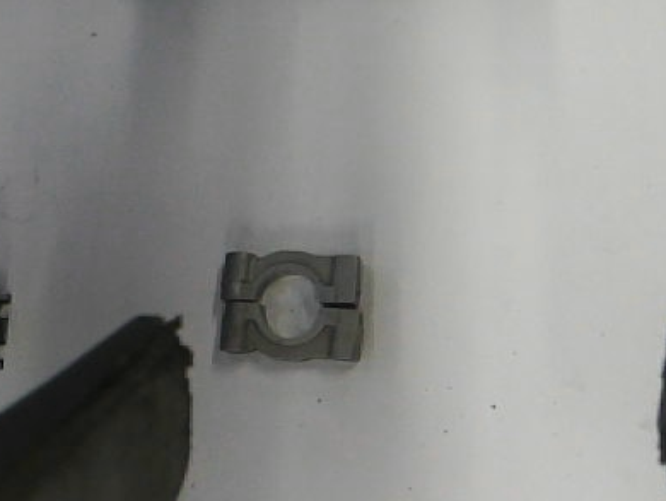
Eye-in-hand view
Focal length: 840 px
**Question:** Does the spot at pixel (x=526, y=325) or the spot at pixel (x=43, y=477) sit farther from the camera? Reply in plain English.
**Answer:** I think the spot at pixel (x=526, y=325).

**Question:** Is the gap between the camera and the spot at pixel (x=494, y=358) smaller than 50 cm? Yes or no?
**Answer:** yes

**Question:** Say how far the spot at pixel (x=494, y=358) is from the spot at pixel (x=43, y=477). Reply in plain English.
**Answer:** About 24.9 cm apart.

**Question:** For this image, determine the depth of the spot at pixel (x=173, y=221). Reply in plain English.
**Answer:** The spot at pixel (x=173, y=221) sits about 34.4 cm away.

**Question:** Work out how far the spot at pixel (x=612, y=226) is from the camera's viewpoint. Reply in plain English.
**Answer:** Somewhere near 32.1 cm.

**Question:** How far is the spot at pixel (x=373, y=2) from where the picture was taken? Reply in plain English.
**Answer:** That's 35.5 cm.

